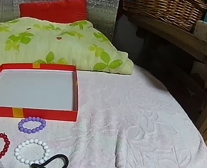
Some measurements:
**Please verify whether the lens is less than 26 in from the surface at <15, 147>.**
Yes.

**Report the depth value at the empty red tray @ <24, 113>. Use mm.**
That's 378 mm.

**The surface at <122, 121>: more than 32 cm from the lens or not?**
Yes.

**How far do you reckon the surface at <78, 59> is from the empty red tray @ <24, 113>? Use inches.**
They're about 13.0 in apart.

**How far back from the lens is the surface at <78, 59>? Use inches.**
Around 25.9 in.

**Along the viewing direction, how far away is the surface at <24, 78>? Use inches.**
Estimated at 21.5 in.

